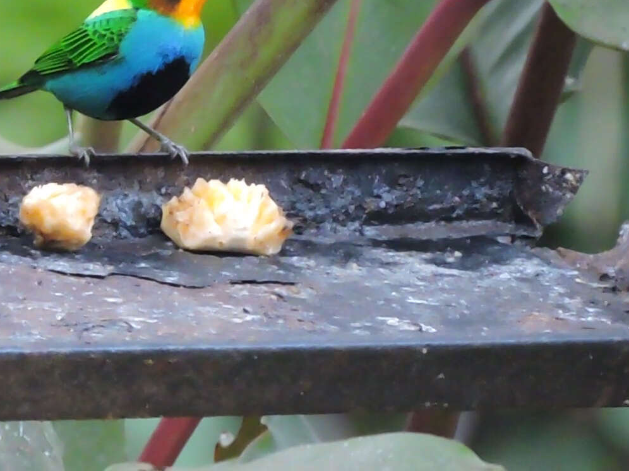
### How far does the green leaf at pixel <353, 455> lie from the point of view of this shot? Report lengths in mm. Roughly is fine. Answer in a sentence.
From the lens, the green leaf at pixel <353, 455> is about 720 mm away.

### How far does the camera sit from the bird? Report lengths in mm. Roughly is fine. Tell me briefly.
The bird is at a depth of 844 mm.

